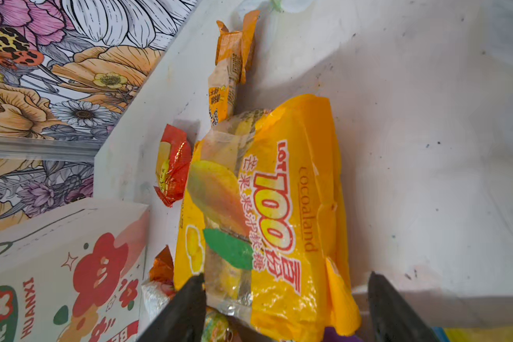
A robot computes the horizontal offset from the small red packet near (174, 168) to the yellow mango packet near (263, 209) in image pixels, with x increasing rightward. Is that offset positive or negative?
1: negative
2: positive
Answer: 2
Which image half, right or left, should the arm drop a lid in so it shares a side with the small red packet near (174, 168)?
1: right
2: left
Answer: 2
